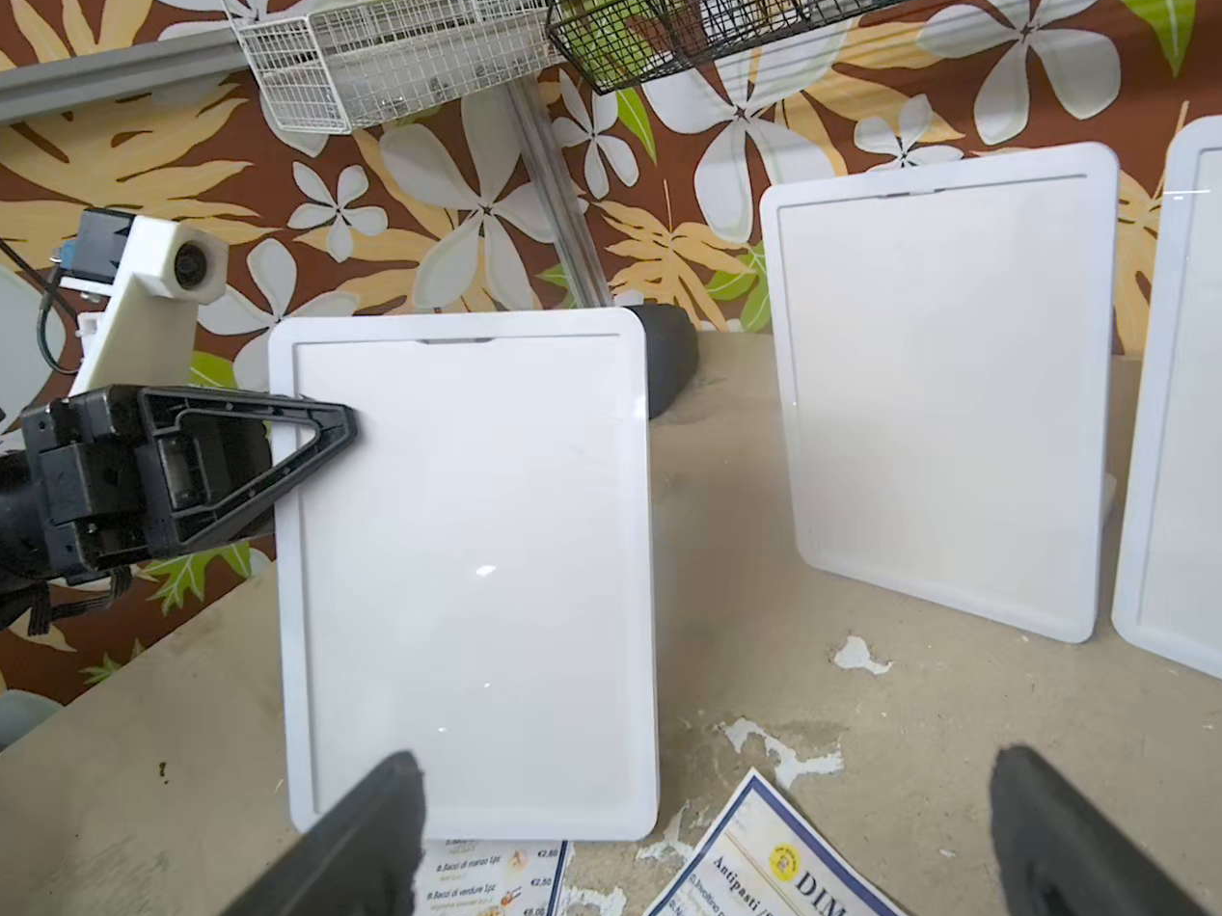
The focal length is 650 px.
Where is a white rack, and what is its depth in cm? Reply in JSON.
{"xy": [351, 66], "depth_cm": 54.4}
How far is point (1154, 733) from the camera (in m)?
0.281
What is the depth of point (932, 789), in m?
0.289
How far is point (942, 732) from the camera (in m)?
0.308
